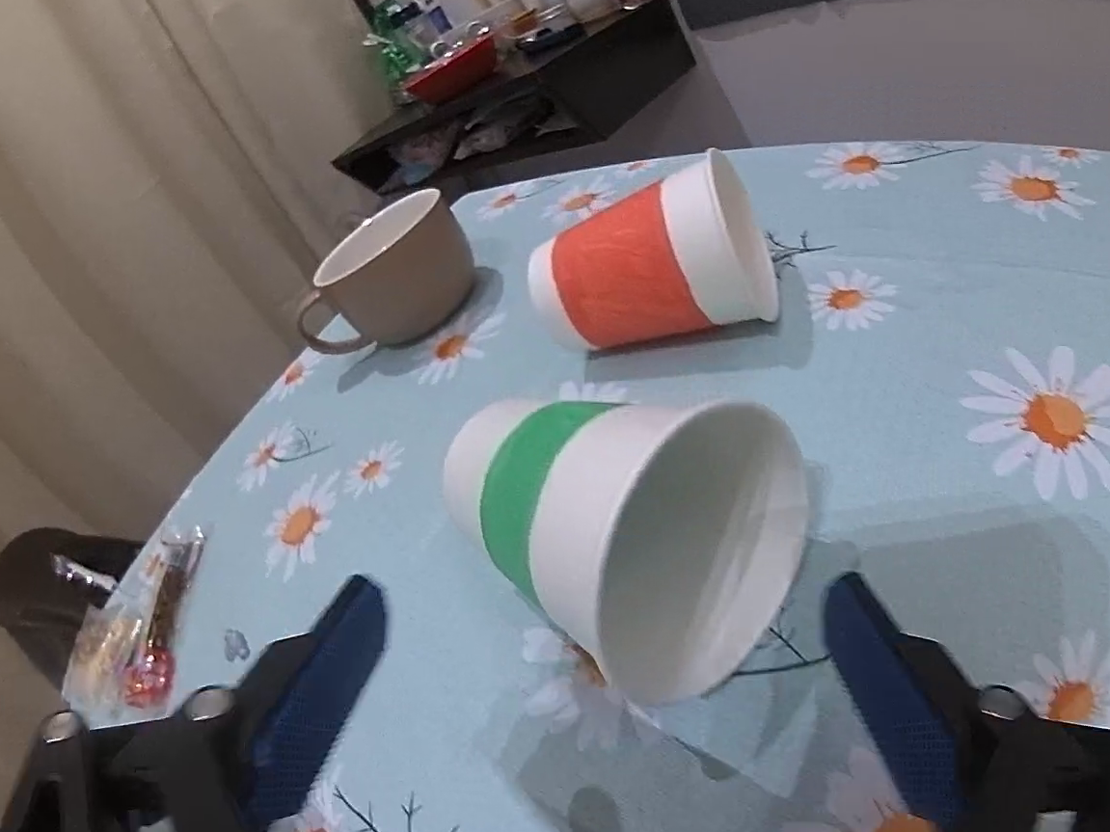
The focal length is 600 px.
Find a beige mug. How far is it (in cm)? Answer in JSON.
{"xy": [403, 268], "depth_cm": 32.5}
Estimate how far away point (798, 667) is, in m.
0.141
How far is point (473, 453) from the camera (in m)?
0.169
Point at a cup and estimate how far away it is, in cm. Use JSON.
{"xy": [676, 259], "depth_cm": 20.9}
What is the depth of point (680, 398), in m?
0.230
